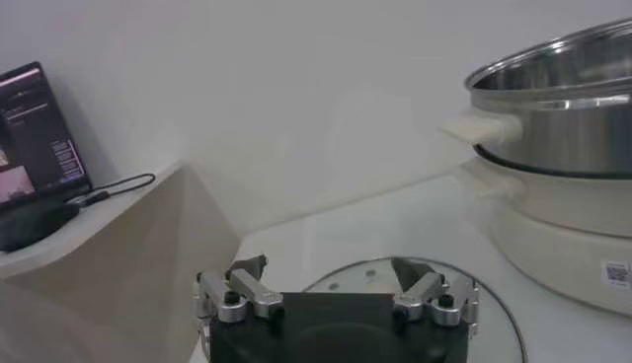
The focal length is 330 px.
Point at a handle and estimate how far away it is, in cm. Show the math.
Position in the image: (492, 128)
Edges: (449, 122), (521, 134)
Span in pixels = √((521 - 449)² + (134 - 122)²) = 73 px
True span ≈ 6.9 cm
Depth = focal length × true span / span in pixels = 330 × 6.9 / 73 = 31.2 cm
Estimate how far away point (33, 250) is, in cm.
38.3
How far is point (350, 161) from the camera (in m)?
0.654
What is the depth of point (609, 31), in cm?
38.1
